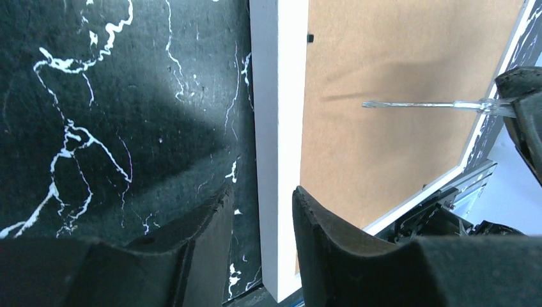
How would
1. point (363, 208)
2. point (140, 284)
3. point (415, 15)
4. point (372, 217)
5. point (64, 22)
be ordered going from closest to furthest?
point (140, 284)
point (64, 22)
point (415, 15)
point (363, 208)
point (372, 217)

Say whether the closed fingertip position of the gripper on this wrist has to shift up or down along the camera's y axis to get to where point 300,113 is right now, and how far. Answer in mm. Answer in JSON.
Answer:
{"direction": "up", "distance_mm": 42}

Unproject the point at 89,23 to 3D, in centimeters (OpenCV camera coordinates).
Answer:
(-6.9, -5.2, 10.7)

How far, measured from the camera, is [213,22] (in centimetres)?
13.4

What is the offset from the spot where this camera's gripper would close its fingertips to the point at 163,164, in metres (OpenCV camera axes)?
(-0.054, -0.013, 0.002)

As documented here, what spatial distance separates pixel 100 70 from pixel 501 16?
0.365 meters

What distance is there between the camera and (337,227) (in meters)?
0.087

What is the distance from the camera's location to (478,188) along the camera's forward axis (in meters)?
0.625

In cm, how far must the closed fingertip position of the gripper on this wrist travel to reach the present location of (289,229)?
6.7

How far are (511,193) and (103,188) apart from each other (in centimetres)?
78.4

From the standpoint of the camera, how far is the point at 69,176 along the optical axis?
0.415ft

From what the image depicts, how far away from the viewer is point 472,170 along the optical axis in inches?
21.01

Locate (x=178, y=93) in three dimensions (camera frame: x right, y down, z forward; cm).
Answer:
(-4.4, -3.2, 13.9)

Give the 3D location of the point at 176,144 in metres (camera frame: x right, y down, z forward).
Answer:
(-0.049, -0.006, 0.151)

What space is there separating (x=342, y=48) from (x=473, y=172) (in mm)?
541

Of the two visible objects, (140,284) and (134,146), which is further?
(134,146)

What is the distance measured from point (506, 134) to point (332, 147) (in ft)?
2.005

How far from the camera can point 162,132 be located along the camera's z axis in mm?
143

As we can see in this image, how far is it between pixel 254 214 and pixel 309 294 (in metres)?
0.125

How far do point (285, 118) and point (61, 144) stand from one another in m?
0.107

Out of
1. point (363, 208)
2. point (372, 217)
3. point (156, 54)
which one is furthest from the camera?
point (372, 217)

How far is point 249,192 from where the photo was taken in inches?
7.85

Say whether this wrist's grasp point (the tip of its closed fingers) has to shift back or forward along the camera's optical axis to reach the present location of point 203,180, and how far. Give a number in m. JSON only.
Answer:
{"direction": "forward", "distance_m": 0.022}

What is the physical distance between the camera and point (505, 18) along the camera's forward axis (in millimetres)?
288

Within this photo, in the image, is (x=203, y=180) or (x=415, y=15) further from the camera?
(x=415, y=15)

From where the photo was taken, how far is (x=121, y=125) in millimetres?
130

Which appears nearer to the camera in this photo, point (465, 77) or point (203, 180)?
point (203, 180)
